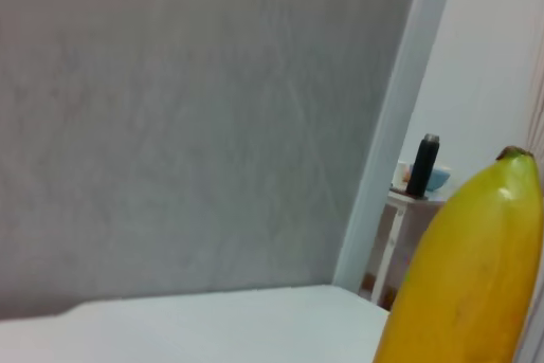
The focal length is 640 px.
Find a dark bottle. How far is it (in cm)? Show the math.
Location: (428, 151)
Opposite edges: (413, 196), (433, 135)
Apparent size = sqrt((433 - 413)^2 + (196 - 135)^2) = 64 px
Physical size ≈ 23.4 cm
Distance from the camera = focal length * physical size / apparent size = 640 * 23.4 / 64 = 234.0 cm
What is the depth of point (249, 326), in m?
0.687
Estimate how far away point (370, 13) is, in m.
0.801
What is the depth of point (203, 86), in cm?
66.9
